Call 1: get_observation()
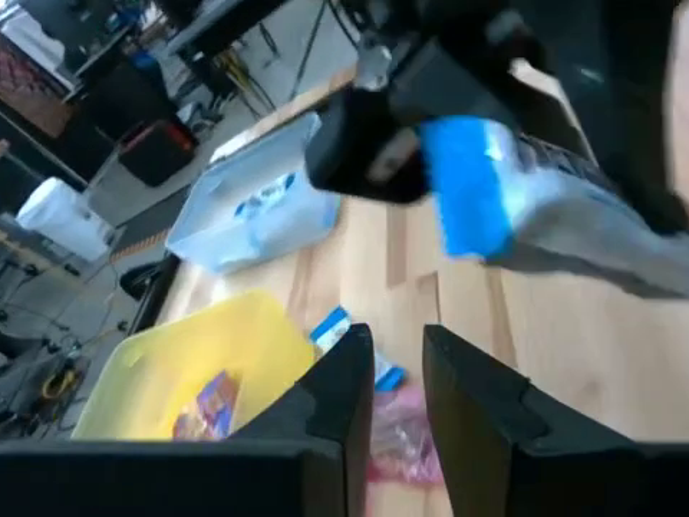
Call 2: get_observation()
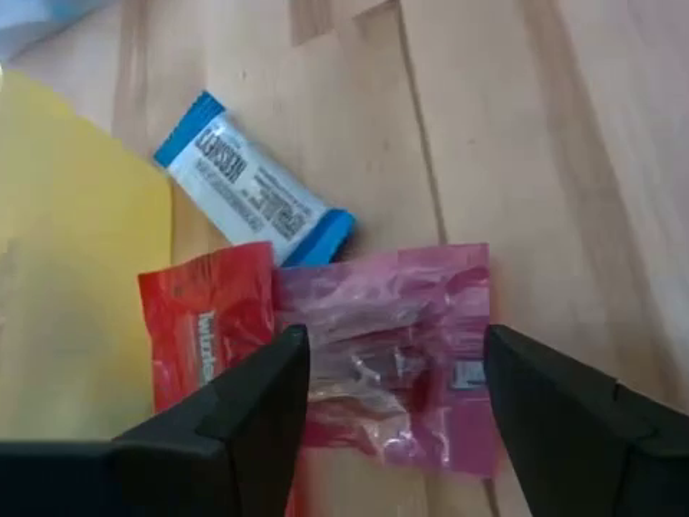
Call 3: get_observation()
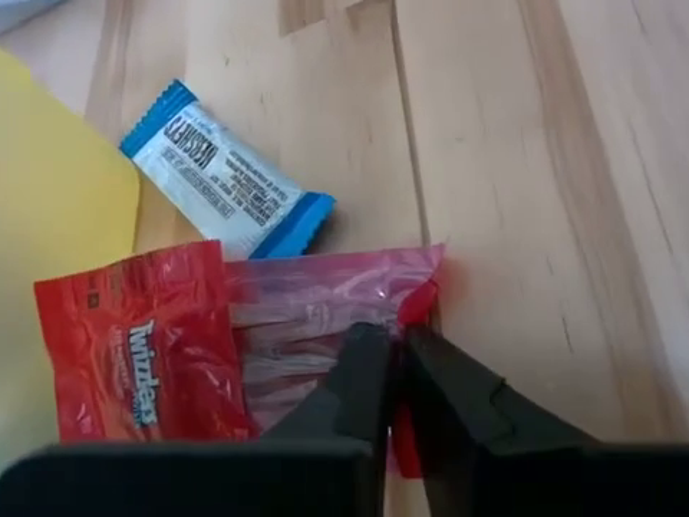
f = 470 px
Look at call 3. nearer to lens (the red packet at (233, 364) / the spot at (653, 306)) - The spot at (653, 306).
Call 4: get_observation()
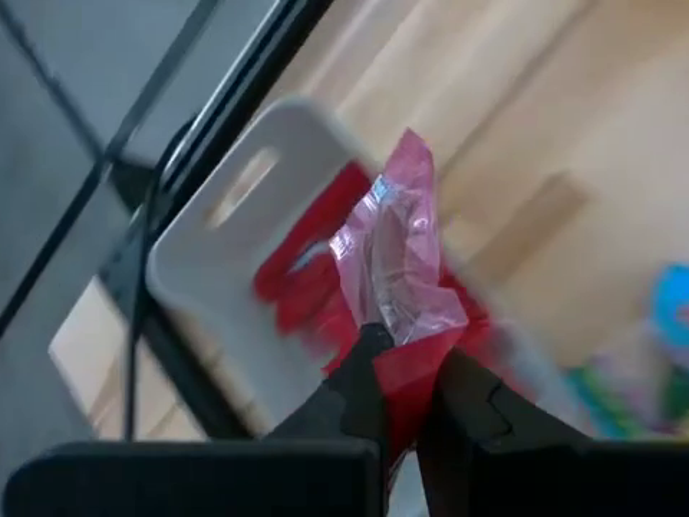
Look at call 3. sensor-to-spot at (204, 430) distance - 0.1 m.
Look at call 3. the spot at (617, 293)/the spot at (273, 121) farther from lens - The spot at (273, 121).
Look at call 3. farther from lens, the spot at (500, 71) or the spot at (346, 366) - The spot at (500, 71).
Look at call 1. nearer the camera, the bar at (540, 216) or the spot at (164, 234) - The bar at (540, 216).
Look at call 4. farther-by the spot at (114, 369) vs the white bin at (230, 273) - 0.1 m.
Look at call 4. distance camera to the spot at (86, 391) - 0.4 m.
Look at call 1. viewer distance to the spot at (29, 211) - 3.5 m.
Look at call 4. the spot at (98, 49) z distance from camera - 1.7 m.
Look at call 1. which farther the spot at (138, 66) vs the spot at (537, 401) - The spot at (138, 66).
